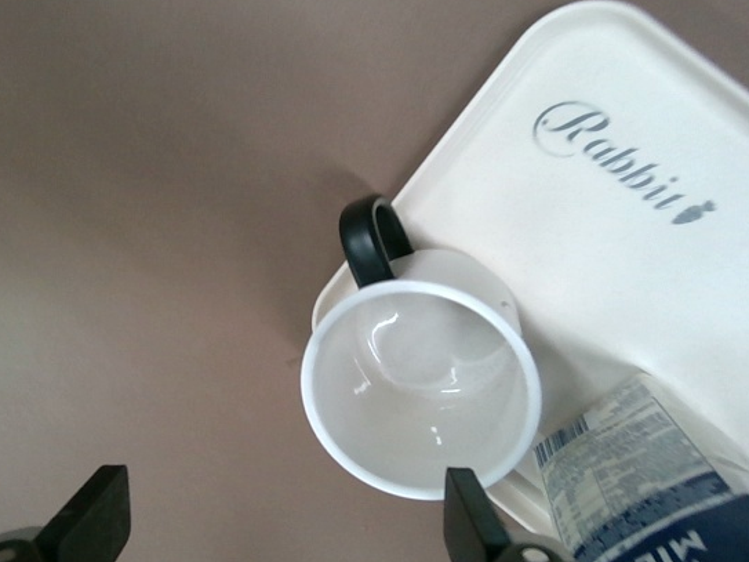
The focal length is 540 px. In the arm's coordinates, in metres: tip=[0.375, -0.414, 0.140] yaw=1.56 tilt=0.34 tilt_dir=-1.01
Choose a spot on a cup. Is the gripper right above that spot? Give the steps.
Cup: pixel (421, 381)
Going straight down, the gripper lands at: (376, 336)
Error right in the image ≈ 0.025 m
Error up in the image ≈ -0.026 m
Image right, in the arm's axes = (cos(yaw), sin(yaw)) = (cos(1.56), sin(1.56)) = (0.011, 1.000)
Image up, in the arm's axes = (-sin(yaw), cos(yaw)) = (-1.000, 0.011)
Move = error right × image right + error up × image up = 0.025 × (0.011, 1.000) + (-0.026) × (-1.000, 0.011) = (0.026, 0.025) m
New position = tip + move = (0.375, -0.414) + (0.026, 0.025) = (0.401, -0.389) m
Length of the move = √(0.026² + 0.025²) = 0.036 m
Lined up (within 0.02 m)? 0.036 ≥ 0.02, so no
